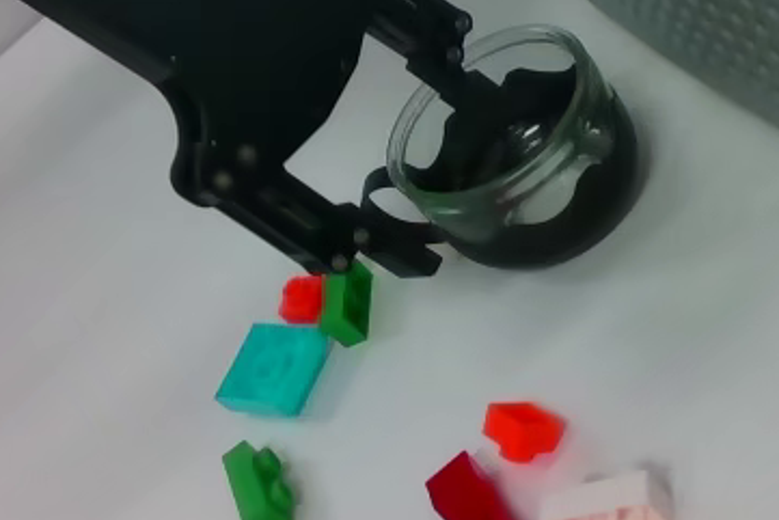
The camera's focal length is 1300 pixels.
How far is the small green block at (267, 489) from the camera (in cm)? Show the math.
Physical span ~ 1.6 cm
Edge pixels: (237, 500), (286, 483)
Apparent span = sqrt((286 - 237)**2 + (500 - 483)**2) = 52 px
Distance = focal length * physical span / apparent span = 1300 * 1.6 / 52 = 40.0 cm
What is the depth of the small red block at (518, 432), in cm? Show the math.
Physical span ~ 2.2 cm
Edge pixels: (484, 432), (562, 432)
Apparent span = 562 - 484 = 78 px
Distance = focal length * physical span / apparent span = 1300 * 2.2 / 78 = 36.7 cm
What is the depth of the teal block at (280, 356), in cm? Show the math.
Physical span ~ 3.2 cm
Edge pixels: (253, 413), (296, 326)
Apparent span = sqrt((296 - 253)**2 + (413 - 326)**2) = 97 px
Distance = focal length * physical span / apparent span = 1300 * 3.2 / 97 = 42.9 cm
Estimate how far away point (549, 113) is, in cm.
40.7
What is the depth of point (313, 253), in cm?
35.8
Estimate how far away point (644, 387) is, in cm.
36.6
